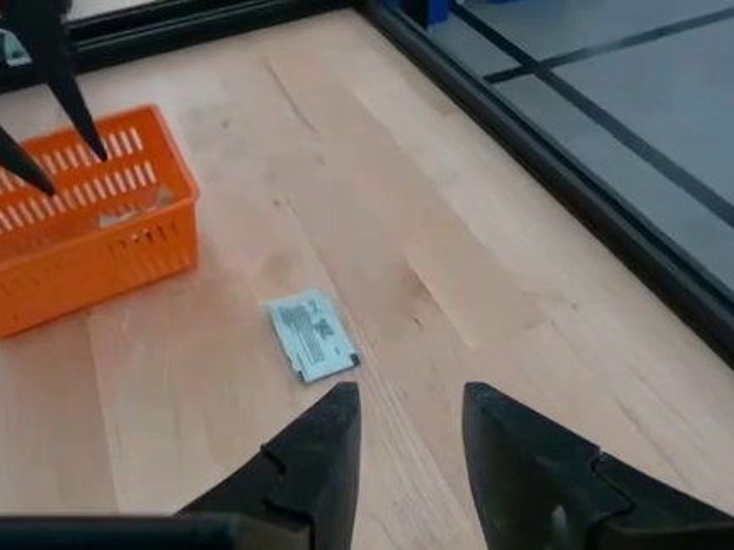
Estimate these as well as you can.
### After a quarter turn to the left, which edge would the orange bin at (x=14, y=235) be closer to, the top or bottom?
Bottom

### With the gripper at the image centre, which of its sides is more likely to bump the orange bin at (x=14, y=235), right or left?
Left

